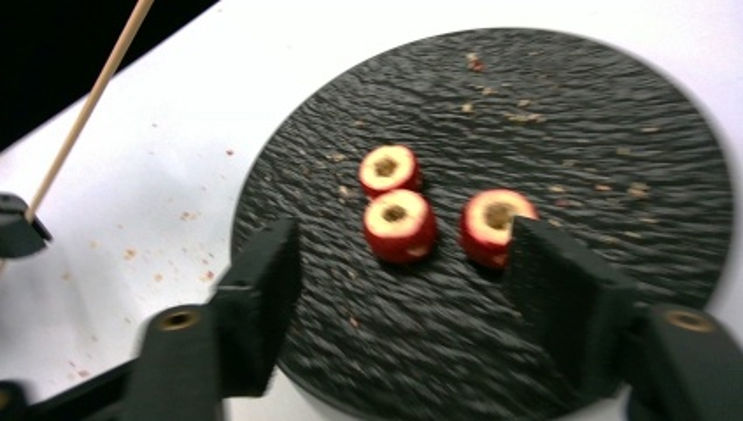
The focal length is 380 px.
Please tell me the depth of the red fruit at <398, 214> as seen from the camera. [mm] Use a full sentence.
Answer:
The estimated depth of the red fruit at <398, 214> from the camera is 162 millimetres.
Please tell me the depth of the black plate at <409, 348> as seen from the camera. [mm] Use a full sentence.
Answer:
The estimated depth of the black plate at <409, 348> from the camera is 138 millimetres.
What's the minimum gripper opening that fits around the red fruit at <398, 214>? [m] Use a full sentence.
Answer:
The width across the red fruit at <398, 214> works out to 0.029 metres.
